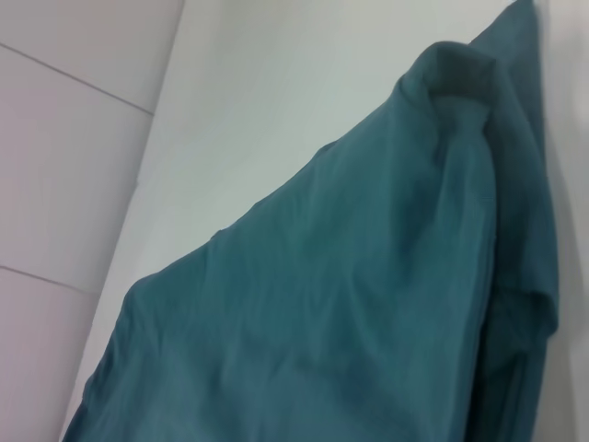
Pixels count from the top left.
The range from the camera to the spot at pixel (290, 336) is 0.360 m.
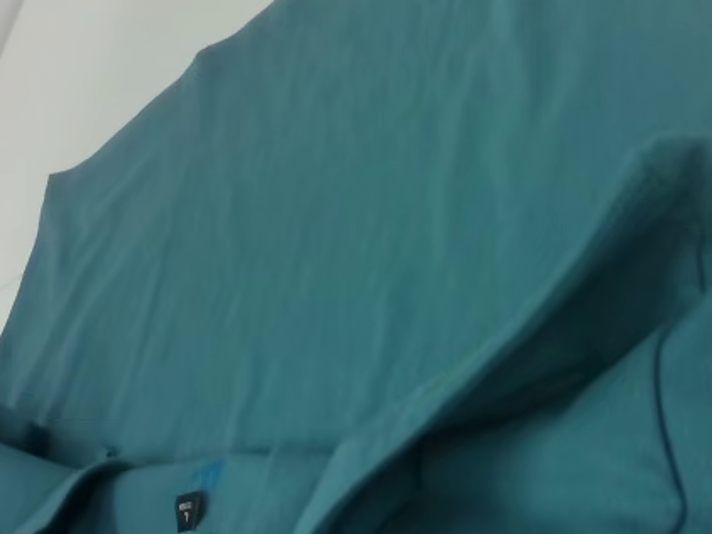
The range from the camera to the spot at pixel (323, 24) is 0.514 m.
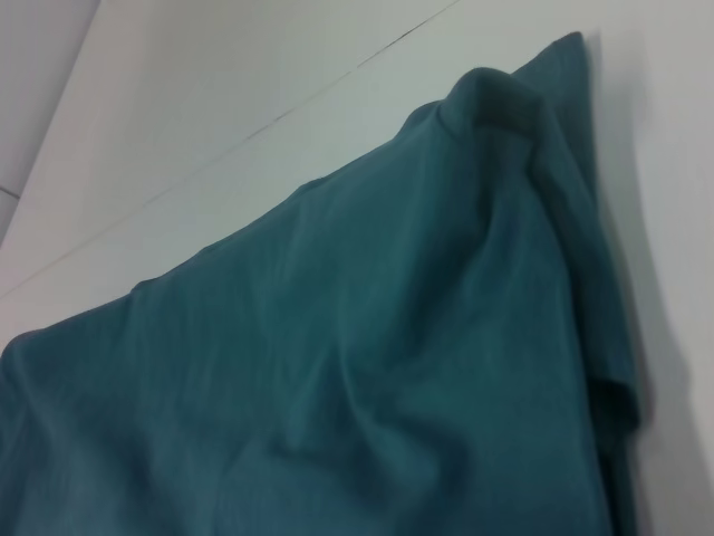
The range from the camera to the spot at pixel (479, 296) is 0.271 m.
